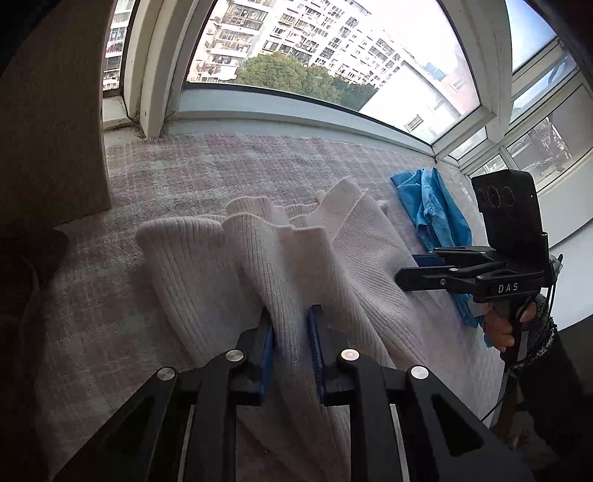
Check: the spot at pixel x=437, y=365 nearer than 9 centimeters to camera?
No.

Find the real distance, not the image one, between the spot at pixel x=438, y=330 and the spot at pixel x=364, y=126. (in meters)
The straight-line distance between the spot at pixel x=438, y=330 and the spot at pixel x=364, y=126 is 0.368 meters.

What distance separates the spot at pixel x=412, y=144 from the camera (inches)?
Along the camera's viewing axis, the spot at pixel x=412, y=144 is 20.5 inches out.

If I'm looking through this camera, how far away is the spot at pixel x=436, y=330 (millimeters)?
The camera sees the spot at pixel x=436, y=330 at a depth of 241 millimeters.

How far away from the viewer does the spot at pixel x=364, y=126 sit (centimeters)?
From where the picture was taken, the spot at pixel x=364, y=126 is about 37.2 centimeters away.

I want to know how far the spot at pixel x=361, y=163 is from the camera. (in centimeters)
The distance between the lens and the spot at pixel x=361, y=163 is 32.1 centimeters.

